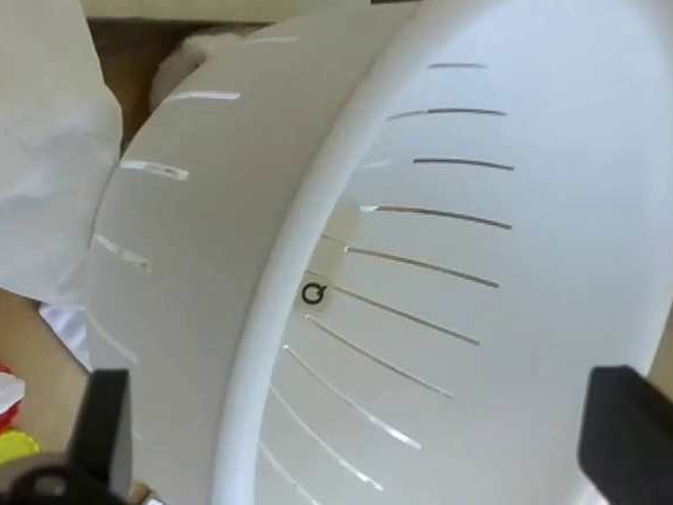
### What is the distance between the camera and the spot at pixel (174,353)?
The depth is 22.7 centimetres.

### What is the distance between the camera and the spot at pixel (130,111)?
The depth is 34.8 centimetres.

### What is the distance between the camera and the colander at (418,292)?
The depth is 40.5 centimetres.

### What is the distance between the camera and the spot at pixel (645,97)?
The depth is 32.4 centimetres.

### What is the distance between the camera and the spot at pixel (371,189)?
The depth is 41.0 centimetres.

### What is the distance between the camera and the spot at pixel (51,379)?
The depth is 34.0 centimetres.

